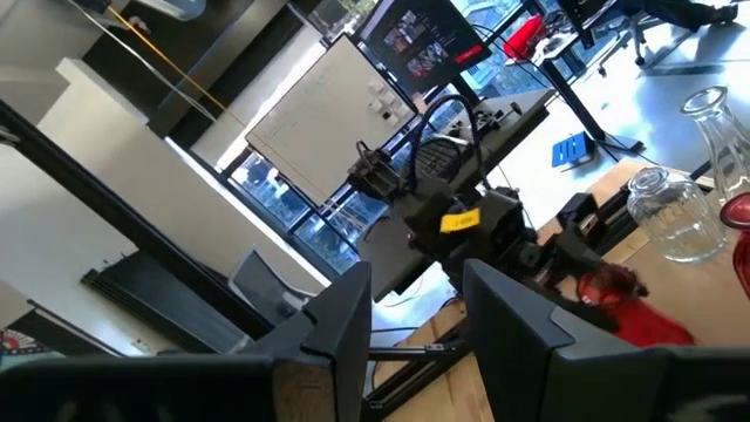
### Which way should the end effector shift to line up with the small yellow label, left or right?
That's right.

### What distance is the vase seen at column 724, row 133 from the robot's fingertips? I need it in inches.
16.2 in.

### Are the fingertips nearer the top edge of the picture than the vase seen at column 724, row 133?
No.

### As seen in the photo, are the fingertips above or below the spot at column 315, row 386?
In the photo, the fingertips are above the spot at column 315, row 386.

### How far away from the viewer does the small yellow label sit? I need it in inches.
It's about 13.8 in away.

